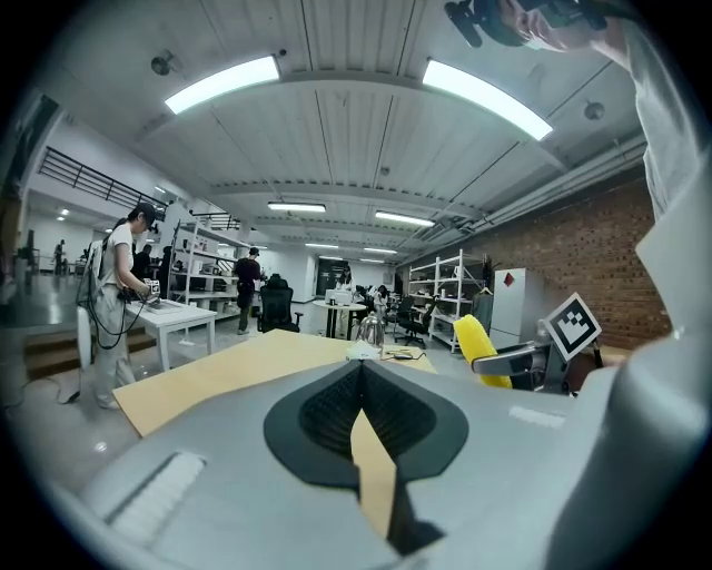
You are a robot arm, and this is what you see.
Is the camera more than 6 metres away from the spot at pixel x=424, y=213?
no
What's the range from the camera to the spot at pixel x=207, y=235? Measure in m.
Around 2.64 metres.
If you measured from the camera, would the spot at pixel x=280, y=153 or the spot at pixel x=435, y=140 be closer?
Closer: the spot at pixel x=435, y=140
